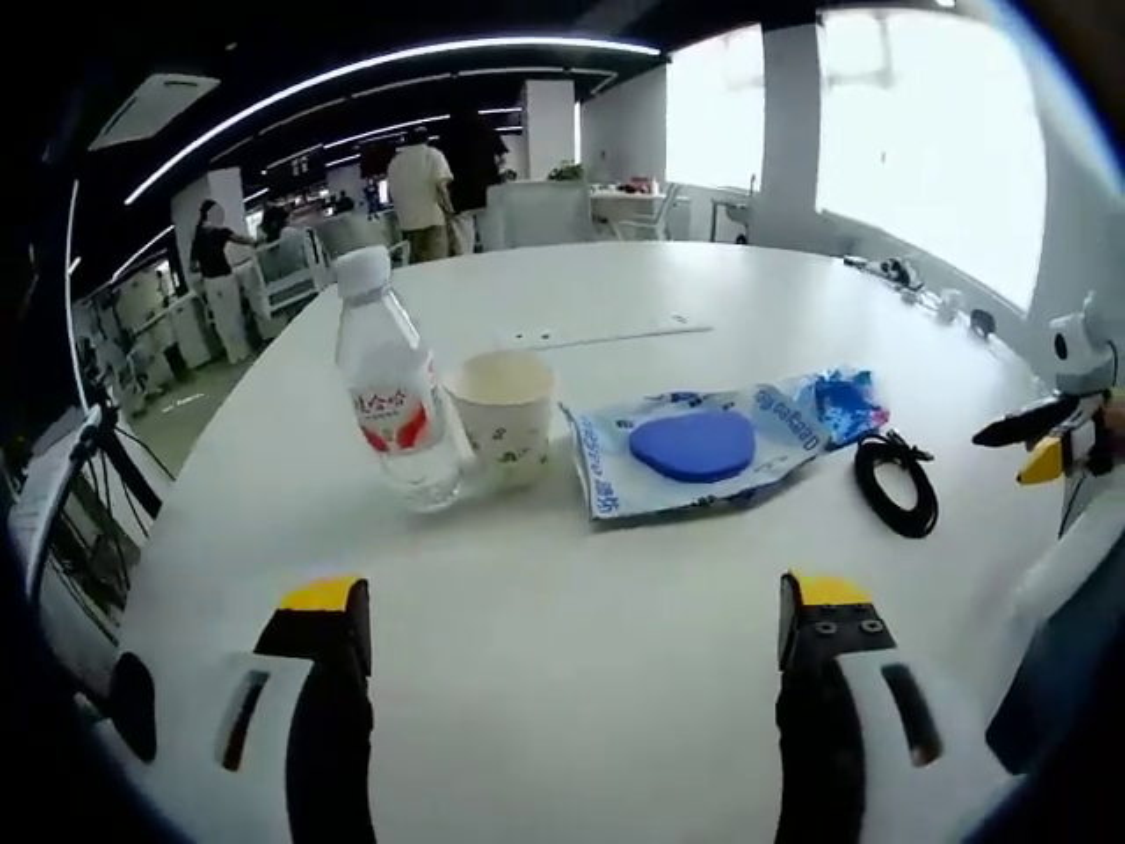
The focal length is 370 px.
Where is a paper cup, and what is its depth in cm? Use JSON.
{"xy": [501, 391], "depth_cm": 25.4}
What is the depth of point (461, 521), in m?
0.242
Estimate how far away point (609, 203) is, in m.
3.152
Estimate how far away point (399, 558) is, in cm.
21.6
